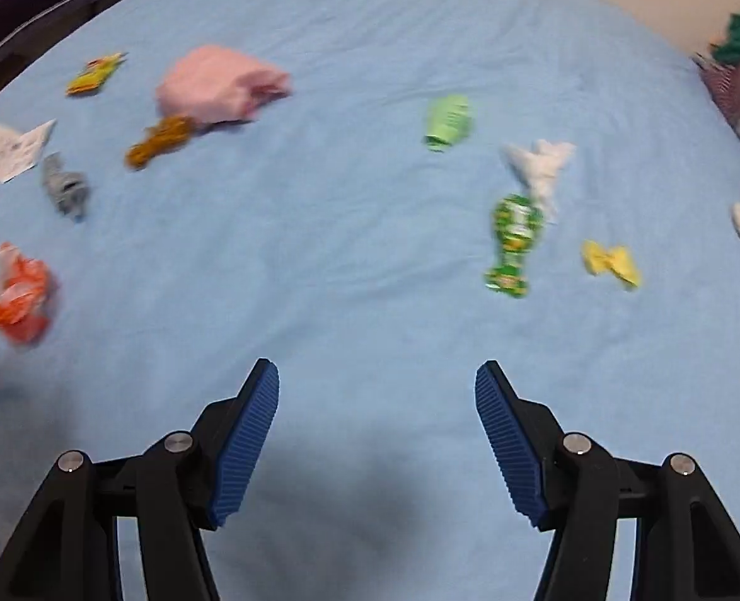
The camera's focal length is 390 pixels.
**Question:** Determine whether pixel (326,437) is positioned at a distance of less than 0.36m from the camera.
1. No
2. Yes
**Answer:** 2. Yes

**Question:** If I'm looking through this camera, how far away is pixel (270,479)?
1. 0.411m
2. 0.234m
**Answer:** 2. 0.234m

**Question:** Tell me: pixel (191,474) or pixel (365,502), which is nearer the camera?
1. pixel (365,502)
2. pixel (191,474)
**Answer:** 2. pixel (191,474)

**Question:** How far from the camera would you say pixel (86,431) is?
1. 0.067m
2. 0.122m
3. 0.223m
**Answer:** 3. 0.223m

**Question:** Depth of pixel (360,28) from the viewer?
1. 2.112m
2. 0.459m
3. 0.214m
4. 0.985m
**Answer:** 2. 0.459m

